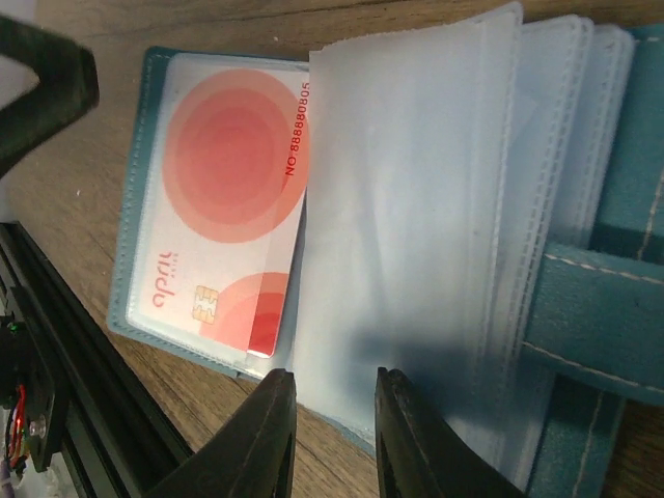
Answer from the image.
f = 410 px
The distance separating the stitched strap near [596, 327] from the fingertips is 2.2 inches.
